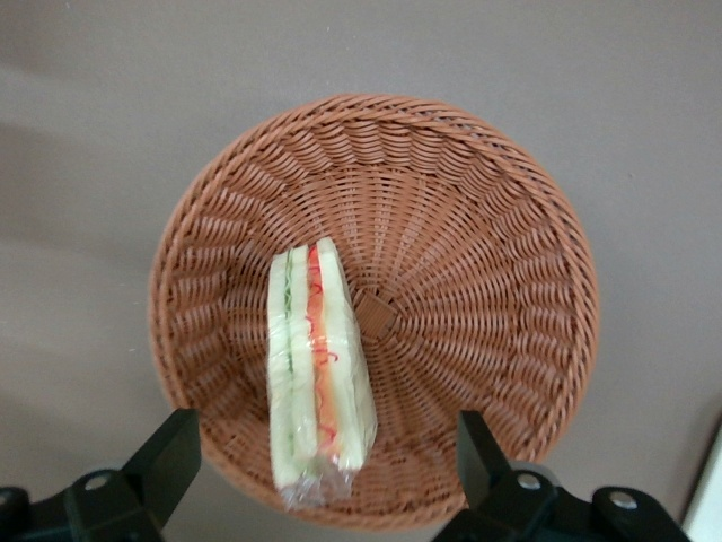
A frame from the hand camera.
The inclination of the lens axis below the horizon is 81 deg.
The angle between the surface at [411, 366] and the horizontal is 6 deg.
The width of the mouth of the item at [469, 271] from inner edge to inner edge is 27 cm.
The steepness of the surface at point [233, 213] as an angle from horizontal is 61 deg.
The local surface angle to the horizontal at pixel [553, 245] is 64 deg.
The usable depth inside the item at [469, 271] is 4 cm.
